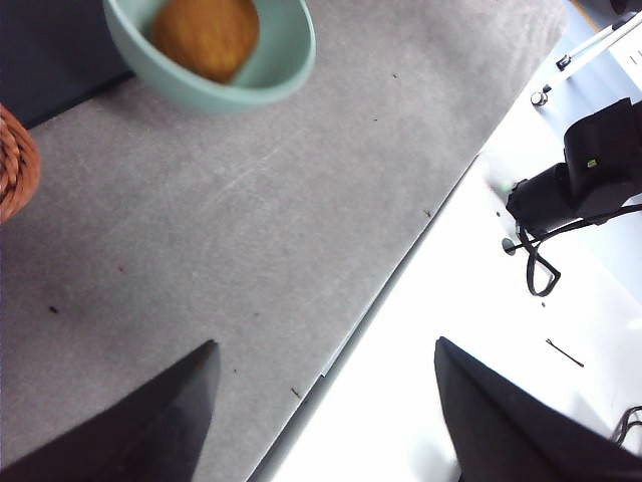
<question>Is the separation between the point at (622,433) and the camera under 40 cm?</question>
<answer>Nope.</answer>
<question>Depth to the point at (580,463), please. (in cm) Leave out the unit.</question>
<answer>6.8</answer>
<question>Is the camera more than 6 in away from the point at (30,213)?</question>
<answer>Yep.</answer>
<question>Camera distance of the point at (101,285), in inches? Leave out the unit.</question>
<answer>10.9</answer>
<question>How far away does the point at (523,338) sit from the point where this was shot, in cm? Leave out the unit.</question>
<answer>44.9</answer>
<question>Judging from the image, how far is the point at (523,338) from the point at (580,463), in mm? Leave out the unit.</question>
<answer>416</answer>
